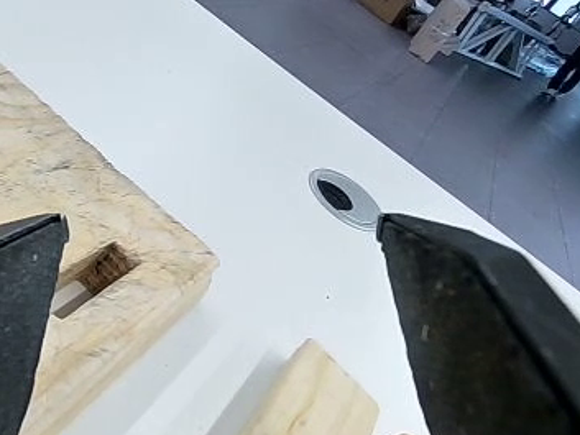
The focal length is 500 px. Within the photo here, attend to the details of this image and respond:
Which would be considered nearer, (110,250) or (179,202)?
(110,250)

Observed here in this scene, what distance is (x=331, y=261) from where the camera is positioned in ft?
0.929

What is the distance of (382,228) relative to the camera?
0.104 m

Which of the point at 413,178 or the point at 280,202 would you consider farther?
the point at 413,178

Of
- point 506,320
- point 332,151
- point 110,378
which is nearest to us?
point 506,320

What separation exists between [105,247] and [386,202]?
0.799ft

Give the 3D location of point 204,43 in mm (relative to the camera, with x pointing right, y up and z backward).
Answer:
(-71, 145, -405)

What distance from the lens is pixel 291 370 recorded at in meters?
0.183

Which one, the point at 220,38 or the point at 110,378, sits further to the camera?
the point at 220,38

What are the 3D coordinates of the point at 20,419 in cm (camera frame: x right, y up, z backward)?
(-4.4, -3.3, -7.7)

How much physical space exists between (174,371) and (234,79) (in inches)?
10.39

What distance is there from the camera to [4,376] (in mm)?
72

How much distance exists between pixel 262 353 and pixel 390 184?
0.729 ft

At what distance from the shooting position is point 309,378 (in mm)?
183

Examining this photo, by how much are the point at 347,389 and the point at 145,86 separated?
8.76 inches

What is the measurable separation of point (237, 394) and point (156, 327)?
0.144 feet

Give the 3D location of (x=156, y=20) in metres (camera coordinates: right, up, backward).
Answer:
(-0.108, 0.160, -0.389)

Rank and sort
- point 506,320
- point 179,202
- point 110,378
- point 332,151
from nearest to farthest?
point 506,320
point 110,378
point 179,202
point 332,151

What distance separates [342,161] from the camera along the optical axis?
0.381 meters

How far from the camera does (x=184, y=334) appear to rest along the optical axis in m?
0.193

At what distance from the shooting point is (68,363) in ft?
0.436

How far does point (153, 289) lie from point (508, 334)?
12.6cm

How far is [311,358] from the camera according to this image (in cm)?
19.1
